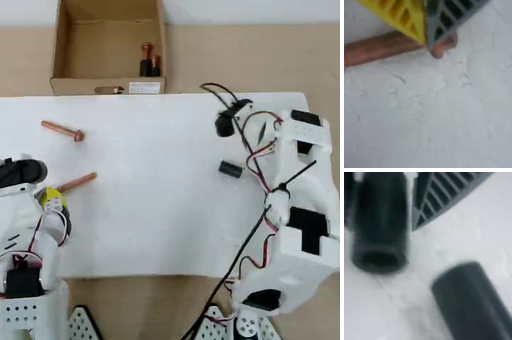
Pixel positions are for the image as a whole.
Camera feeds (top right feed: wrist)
Input: If I'm looking through this camera, how far away is the point at <482, 100> in cm?
Output: 13
Input: What's the range from the camera to the point at <435, 89> in cm?
Output: 13
Input: What is the depth value of the point at <498, 65> in cm?
Output: 12
Input: Estimate depth: the point at <504, 82>. Report lengths in cm.
Output: 12
Input: How far away from the viewer does the point at <484, 79> sit in cm?
Output: 12
